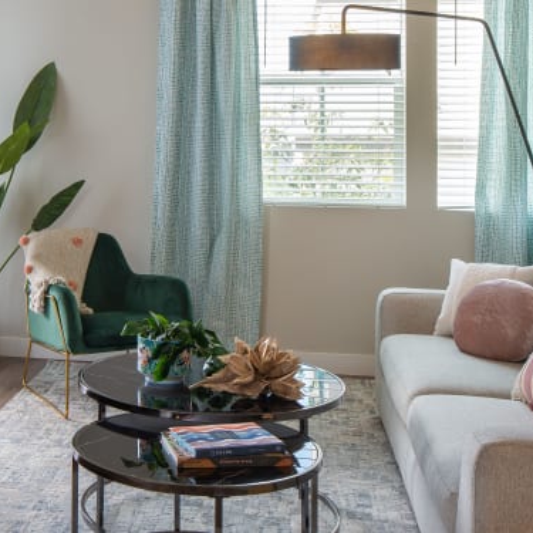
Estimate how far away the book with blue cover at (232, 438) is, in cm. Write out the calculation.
Opposite edges: (167, 443), (278, 437)
True size ~ 27.3 cm
Size in pixels = sqrt((278 - 167)**2 + (443 - 437)**2) = 111 px
Focal length ~ 1070 px
Depth = focal length * true size / size in pixels = 1070 * 27.3 / 111 = 263.2 cm
